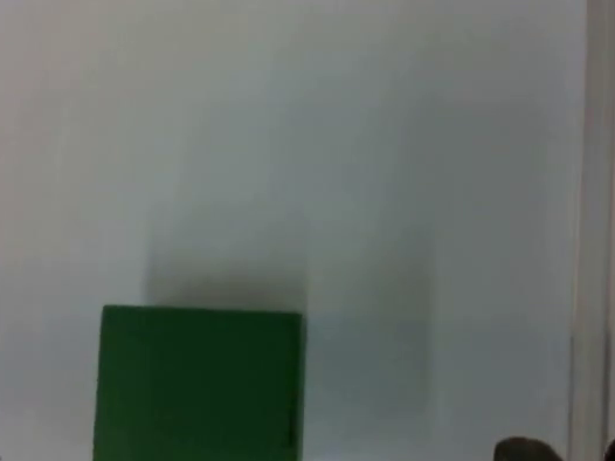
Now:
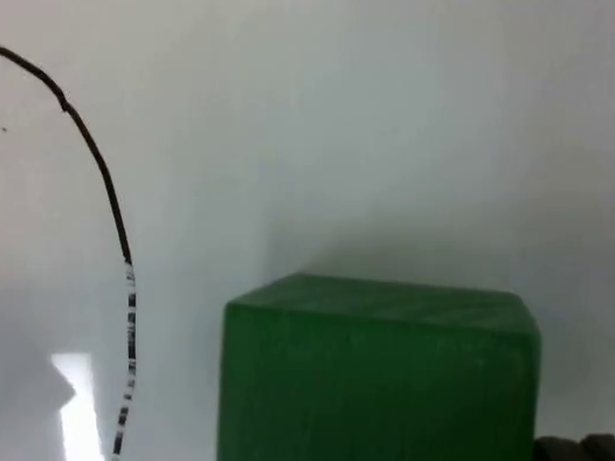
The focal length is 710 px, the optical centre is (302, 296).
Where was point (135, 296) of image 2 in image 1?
out of view
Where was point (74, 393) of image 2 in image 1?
out of view
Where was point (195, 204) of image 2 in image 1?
[2, 231]
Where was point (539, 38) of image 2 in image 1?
[255, 164]
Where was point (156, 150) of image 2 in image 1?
out of view
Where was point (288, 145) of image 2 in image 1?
[79, 202]
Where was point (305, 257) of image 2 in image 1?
[78, 283]
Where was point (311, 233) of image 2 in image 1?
[85, 266]
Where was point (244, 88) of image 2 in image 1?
[54, 156]
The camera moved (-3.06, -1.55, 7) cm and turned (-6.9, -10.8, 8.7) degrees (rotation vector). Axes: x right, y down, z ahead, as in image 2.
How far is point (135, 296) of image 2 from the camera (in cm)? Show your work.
Same point in image 1: out of view, so can't triangulate
Estimated depth ~ 17.9 cm
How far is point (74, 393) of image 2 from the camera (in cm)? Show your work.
Same point in image 1: out of view, so can't triangulate
Estimated depth ~ 18.5 cm
